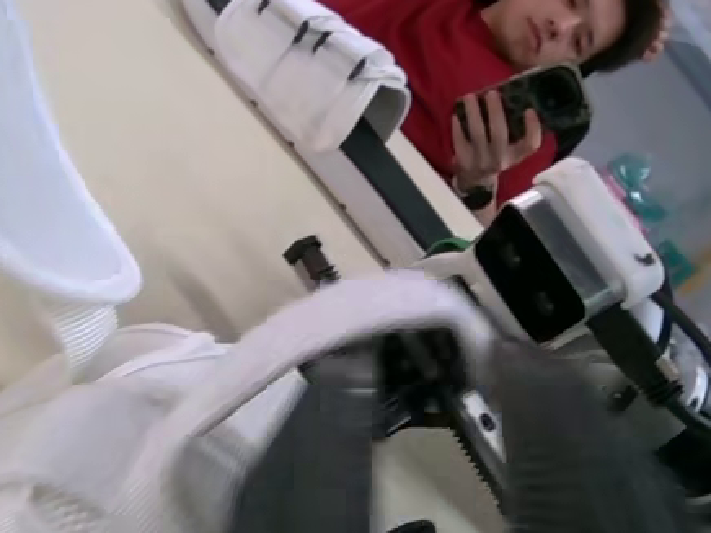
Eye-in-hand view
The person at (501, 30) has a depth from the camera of 1042 millimeters.
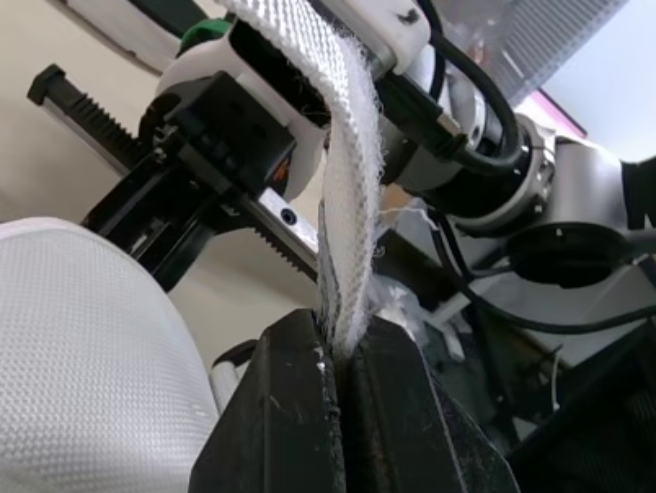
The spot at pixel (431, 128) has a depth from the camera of 213 millimeters.
